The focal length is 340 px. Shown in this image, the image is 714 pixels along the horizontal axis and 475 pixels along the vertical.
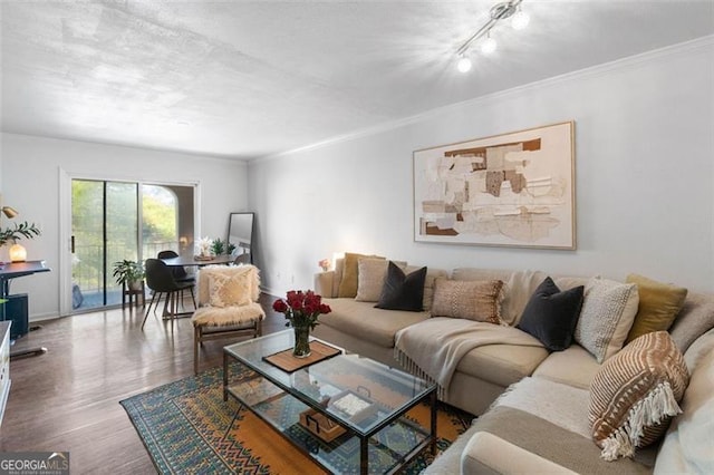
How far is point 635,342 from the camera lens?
144 centimetres

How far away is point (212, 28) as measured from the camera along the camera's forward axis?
6.53ft

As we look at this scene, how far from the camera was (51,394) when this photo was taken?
255 centimetres

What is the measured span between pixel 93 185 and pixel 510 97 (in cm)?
558

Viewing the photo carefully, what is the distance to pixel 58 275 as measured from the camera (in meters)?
4.64

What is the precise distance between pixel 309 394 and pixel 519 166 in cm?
242

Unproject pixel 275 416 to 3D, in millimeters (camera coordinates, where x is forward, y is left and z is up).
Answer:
(2021, 486, -1061)

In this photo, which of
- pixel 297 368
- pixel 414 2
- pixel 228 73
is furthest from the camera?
pixel 228 73

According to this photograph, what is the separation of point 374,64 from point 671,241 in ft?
7.77

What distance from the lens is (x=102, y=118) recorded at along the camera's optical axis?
370 cm

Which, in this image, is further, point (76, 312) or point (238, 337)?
point (76, 312)

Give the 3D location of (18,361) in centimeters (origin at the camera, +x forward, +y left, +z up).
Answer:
(311, 309, -113)

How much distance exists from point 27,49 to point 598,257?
4.21 meters

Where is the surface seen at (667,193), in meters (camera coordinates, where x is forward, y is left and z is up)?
(2.30, -2.10, 0.30)

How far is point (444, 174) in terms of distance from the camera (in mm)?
3402

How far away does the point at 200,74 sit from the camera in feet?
8.57

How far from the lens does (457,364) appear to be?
2.19 m

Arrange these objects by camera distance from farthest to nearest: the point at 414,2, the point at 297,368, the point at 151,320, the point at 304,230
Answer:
the point at 304,230 > the point at 151,320 > the point at 297,368 > the point at 414,2

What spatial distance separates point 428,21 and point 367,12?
366mm

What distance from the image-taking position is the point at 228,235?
20.7ft

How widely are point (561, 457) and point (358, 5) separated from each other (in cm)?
217

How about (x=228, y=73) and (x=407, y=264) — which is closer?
(x=228, y=73)

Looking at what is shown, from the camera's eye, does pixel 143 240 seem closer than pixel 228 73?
No
